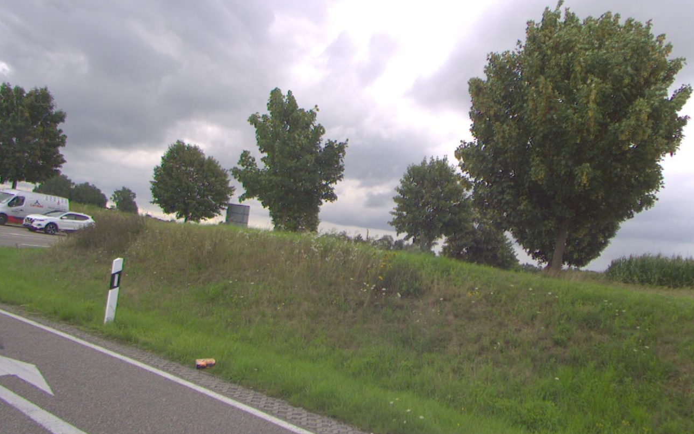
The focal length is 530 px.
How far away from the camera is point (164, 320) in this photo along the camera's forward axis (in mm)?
9972

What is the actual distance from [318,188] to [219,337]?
44.4ft

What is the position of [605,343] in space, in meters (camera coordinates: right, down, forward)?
(3.38, 1.58, 6.58)

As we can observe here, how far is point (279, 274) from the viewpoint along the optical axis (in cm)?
1153

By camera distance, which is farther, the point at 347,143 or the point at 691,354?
the point at 347,143

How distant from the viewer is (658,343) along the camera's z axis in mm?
6280

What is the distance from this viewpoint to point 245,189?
2275cm

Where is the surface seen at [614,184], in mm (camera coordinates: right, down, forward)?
(8900, -1046, 17117)

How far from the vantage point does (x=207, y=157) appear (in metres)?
65.0

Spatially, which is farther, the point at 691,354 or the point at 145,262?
the point at 145,262

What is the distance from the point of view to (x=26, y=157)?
168ft

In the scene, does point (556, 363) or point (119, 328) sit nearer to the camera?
point (556, 363)

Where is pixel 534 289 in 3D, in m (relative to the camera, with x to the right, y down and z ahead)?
(2.98, 1.10, 8.18)

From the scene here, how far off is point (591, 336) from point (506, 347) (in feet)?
3.78

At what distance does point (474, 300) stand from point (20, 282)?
10.4 m

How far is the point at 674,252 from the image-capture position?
2718 cm

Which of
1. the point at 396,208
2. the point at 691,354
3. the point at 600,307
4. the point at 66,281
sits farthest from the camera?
the point at 396,208

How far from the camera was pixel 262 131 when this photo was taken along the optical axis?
22046mm

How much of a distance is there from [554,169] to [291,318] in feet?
38.0

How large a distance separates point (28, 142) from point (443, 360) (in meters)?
50.0

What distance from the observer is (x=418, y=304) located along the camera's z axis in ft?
29.6

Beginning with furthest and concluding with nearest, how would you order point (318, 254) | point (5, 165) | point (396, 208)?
point (5, 165), point (396, 208), point (318, 254)

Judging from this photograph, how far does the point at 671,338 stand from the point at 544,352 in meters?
1.59
